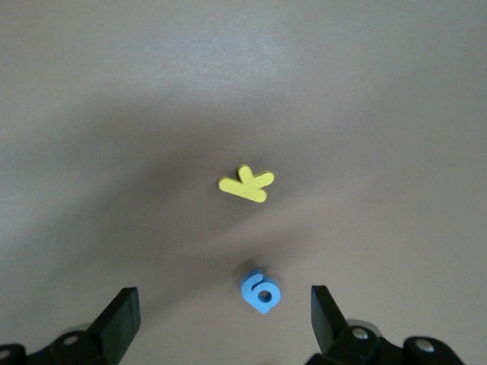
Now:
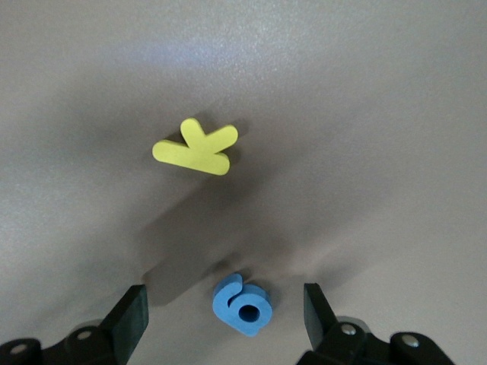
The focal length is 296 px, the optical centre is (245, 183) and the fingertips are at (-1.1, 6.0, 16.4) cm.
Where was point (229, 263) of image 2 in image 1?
[254, 261]
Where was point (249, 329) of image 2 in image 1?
[263, 308]
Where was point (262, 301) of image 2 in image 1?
[275, 288]
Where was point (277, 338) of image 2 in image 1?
[280, 316]
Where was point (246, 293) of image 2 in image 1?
[265, 282]
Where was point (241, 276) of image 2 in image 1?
[261, 270]
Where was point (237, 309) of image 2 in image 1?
[257, 293]
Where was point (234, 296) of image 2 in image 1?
[256, 284]
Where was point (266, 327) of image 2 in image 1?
[275, 307]
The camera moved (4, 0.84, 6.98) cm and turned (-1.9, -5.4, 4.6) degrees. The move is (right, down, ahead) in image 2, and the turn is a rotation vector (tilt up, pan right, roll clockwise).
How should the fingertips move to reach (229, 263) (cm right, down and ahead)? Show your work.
Same point in image 1: (254, 261)
Lens distortion: small
With the camera's turn undone = (254, 261) rotated by (1.9, 5.4, -4.6) degrees = (288, 249)
Disparity in x = 288 - 229 = 59 px
Pixels from centre = 288 - 245 = 43 px
Depth = (focal length * move right - pixels from centre * move ahead) / disparity = (296 * 4 - 43 * 6.98) / 59 = (1184 - 300.14) / 59 = 883.86 / 59 = 15.0 cm
Right of the camera = (x - centre x) * depth / focal length = (229 - 245) * 15.0 / 296 = -0.8 cm
Down from the camera = (y - centre y) * depth / focal length = (263 - 183) * 15.0 / 296 = 4.1 cm
From the fingertips = (right, down, depth) - fingertips = (-0.8, 4.1, 15.0) - (-1.1, 6.0, 16.4) = (0.3, -1.9, -1.4) cm
Between the fingers? no
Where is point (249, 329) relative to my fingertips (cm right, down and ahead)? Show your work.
Same point in image 1: (263, 308)
Lens distortion: small
With the camera's turn undone = (263, 308) rotated by (1.9, 5.4, -4.6) degrees = (300, 295)
Disparity in x = 300 - 249 = 51 px
Pixels from centre = 300 - 245 = 55 px
Depth = (focal length * move right - pixels from centre * move ahead) / disparity = (296 * 4 - 55 * 6.98) / 51 = (1184 - 383.9) / 51 = 800.1 / 51 = 15.7 cm
Right of the camera = (x - centre x) * depth / focal length = (249 - 245) * 15.7 / 296 = 0.2 cm
Down from the camera = (y - centre y) * depth / focal length = (329 - 183) * 15.7 / 296 = 7.7 cm
From the fingertips = (right, down, depth) - fingertips = (0.2, 7.7, 15.7) - (-1.1, 6.0, 16.4) = (1.3, 1.7, -0.7) cm
Between the fingers? maybe
